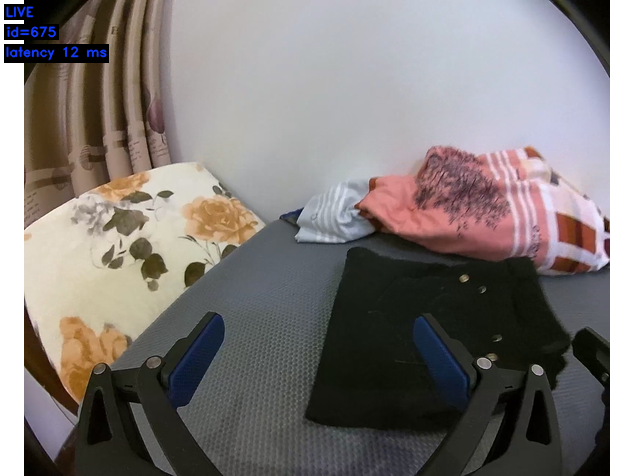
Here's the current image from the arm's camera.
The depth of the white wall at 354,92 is 40.1 cm.
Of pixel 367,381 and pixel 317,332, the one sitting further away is pixel 317,332.
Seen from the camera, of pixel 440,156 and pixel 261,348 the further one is pixel 440,156.
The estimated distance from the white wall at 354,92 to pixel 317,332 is 46.9 cm.
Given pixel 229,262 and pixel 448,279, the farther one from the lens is pixel 229,262.
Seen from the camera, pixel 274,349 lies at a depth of 21.8 cm.
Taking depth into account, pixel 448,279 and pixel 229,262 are 34.5 cm apart.
